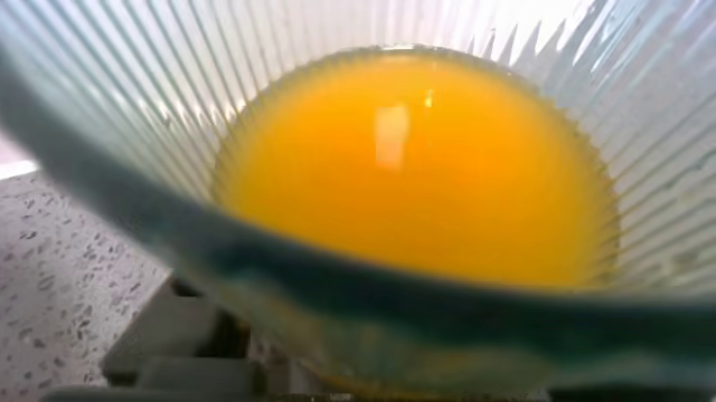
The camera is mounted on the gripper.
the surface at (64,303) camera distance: 0.118 meters.
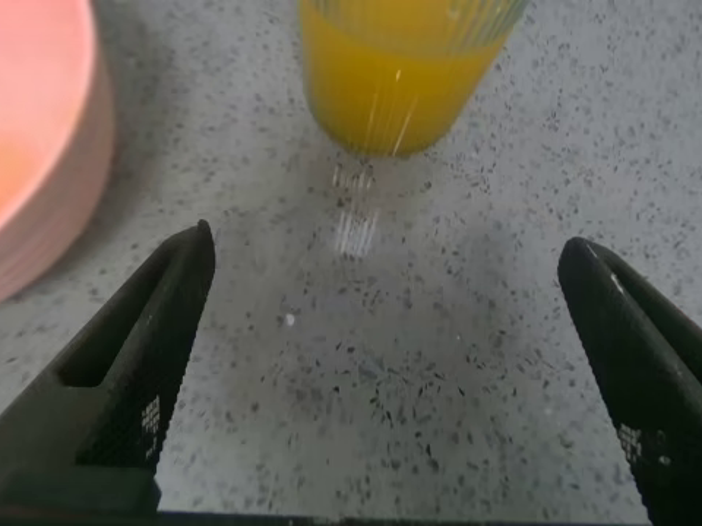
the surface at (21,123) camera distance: 0.183 meters.
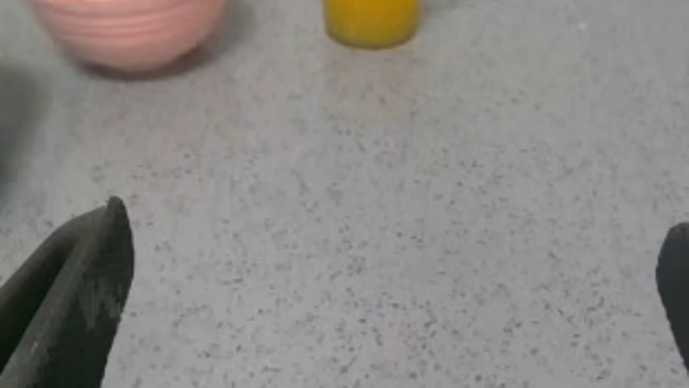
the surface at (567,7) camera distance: 0.608 meters.
